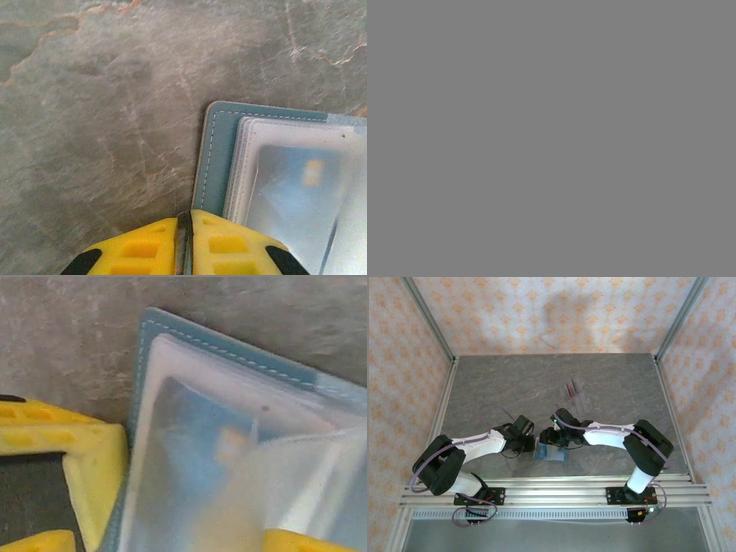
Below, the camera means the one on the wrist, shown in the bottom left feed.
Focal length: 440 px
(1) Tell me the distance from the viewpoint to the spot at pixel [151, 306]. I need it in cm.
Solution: Its depth is about 13.8 centimetres.
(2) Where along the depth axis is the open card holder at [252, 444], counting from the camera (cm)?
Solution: Estimated at 11.9 centimetres.
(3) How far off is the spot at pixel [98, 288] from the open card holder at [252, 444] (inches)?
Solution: Approximately 3.1 inches.
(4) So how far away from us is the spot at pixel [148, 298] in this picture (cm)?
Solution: Depth: 13.9 centimetres.
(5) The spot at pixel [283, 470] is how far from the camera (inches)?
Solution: About 4.6 inches from the camera.
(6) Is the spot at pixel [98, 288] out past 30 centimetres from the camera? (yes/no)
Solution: No
